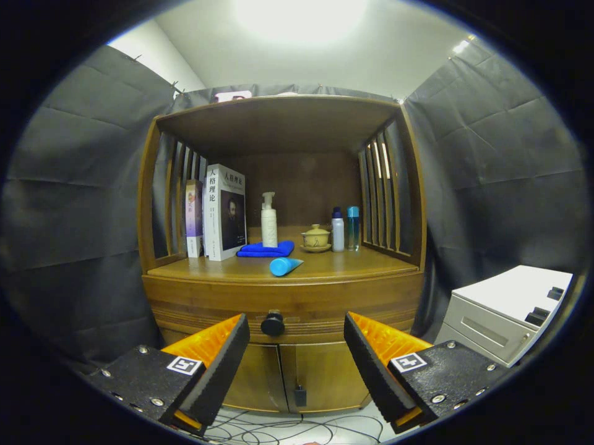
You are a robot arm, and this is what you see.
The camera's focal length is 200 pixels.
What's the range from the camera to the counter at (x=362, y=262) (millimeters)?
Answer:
The depth is 402 mm.
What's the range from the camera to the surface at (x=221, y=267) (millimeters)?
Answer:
The depth is 389 mm.
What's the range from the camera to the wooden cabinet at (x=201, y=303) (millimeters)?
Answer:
The depth is 300 mm.
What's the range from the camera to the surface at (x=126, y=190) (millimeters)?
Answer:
The depth is 701 mm.
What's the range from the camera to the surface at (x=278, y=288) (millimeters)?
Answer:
The depth is 303 mm.
